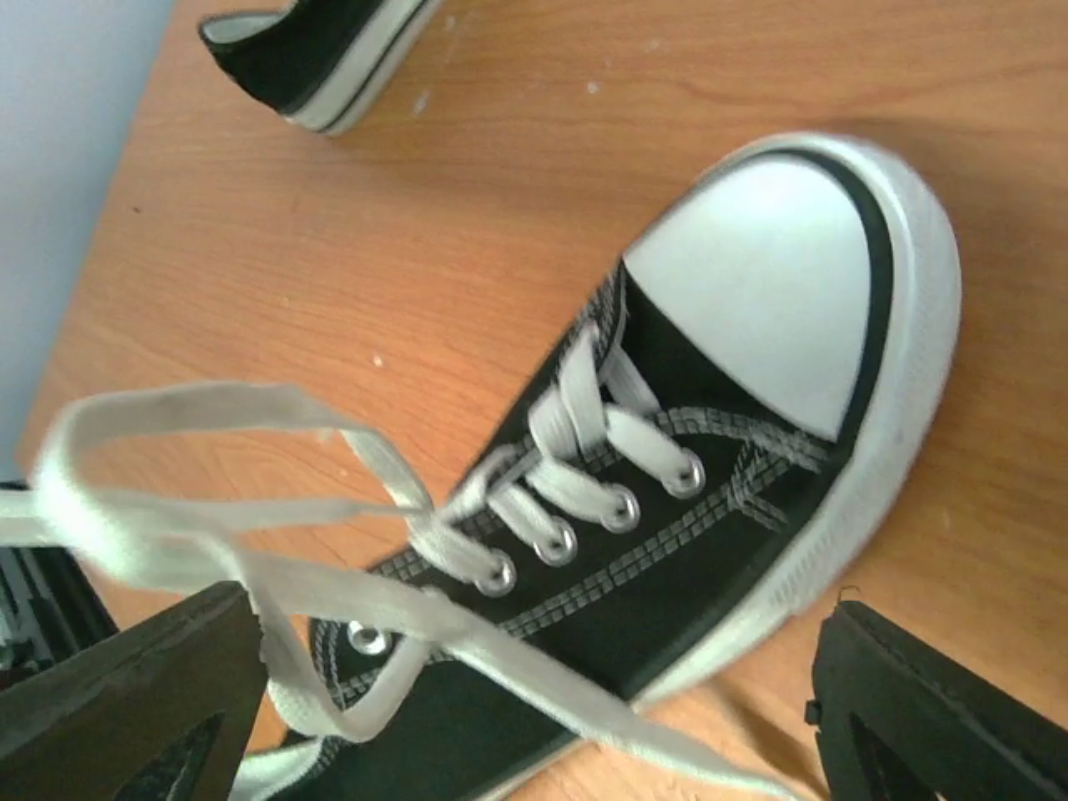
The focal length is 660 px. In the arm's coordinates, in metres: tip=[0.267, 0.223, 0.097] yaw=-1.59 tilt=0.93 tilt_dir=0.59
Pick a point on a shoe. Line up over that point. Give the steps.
Shoe: pixel (317, 59)
Going straight down, the gripper lands at: (714, 615)
Gap right in the picture: about -0.174 m
Gap up in the picture: about 0.241 m
Picture right, in the arm's axes = (cos(yaw), sin(yaw)) = (cos(-1.59), sin(-1.59)) = (-0.019, -1.000)
Picture up, in the arm's axes = (-sin(yaw), cos(yaw)) = (1.000, -0.019)
Move = gap right * picture right + gap up * picture up = -0.174 * (-0.019, -1.000) + 0.241 * (1.000, -0.019) = (0.244, 0.169) m
Goal = tip + move = (0.267, 0.223) + (0.244, 0.169) = (0.511, 0.392) m
Distance to move = sqrt(0.244^2 + 0.169^2) = 0.297 m
Lined up before the move (within 0.02 m)? 0.297 >= 0.02, so no
